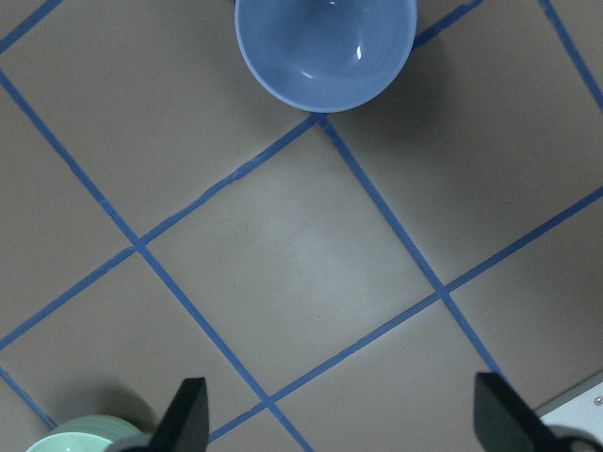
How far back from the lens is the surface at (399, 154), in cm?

45 centimetres

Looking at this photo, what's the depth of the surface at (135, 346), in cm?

50 centimetres

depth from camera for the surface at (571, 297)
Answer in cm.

48 centimetres

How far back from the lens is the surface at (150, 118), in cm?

45 centimetres

